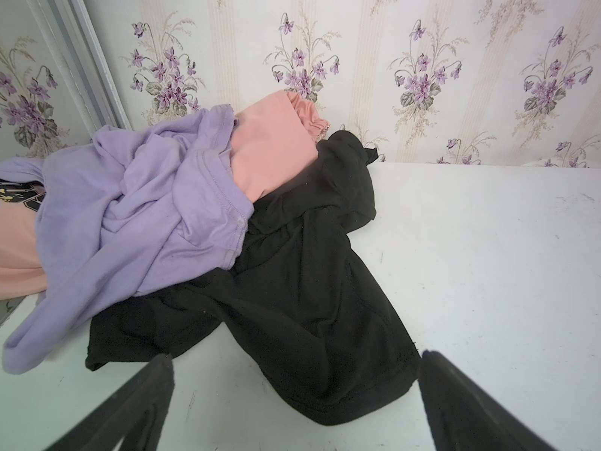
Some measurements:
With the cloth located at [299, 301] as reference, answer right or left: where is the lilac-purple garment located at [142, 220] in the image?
left

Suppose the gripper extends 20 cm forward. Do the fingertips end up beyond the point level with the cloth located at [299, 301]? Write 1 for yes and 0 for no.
1

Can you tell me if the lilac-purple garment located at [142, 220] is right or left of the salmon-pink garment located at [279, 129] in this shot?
left

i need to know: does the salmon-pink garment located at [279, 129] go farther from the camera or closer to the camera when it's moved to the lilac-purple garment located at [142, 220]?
closer

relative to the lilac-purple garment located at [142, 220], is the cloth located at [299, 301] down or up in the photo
down

